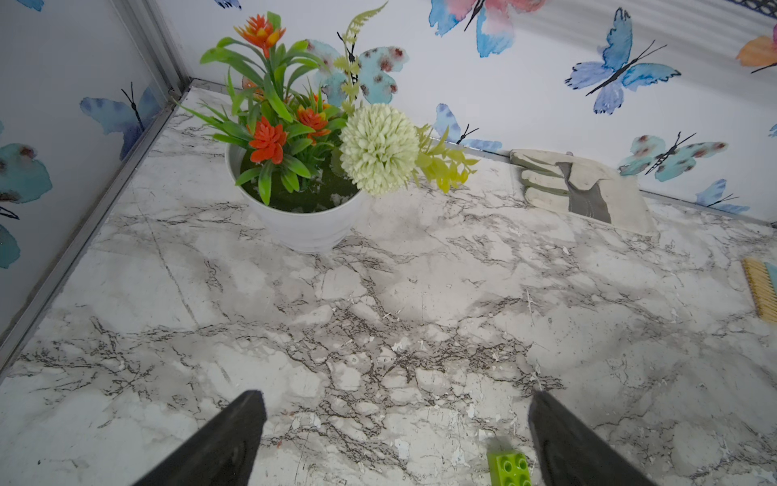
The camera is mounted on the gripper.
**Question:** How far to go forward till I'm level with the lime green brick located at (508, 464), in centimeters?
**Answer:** 8.4cm

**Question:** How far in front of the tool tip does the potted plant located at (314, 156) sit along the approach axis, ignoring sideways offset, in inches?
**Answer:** 6.8in

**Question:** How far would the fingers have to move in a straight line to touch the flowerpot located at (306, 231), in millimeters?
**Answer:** 187mm

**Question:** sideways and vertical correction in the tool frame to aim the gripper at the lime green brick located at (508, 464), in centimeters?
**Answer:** 11.3cm right, then 20.6cm down

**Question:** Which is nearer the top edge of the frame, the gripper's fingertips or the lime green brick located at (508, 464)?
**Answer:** the gripper's fingertips

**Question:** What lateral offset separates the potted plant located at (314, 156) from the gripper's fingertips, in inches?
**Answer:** 2.6in left

